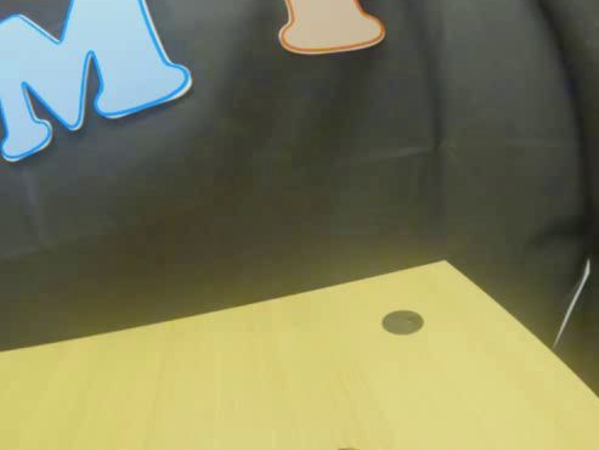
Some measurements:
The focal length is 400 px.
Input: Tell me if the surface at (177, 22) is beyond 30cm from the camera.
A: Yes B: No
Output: A
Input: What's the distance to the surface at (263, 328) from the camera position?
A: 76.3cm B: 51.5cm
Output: B
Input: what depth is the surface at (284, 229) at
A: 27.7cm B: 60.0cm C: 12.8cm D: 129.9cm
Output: B
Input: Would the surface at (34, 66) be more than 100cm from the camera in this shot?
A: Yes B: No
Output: B
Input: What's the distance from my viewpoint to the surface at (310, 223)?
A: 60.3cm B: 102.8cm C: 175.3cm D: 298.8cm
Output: A
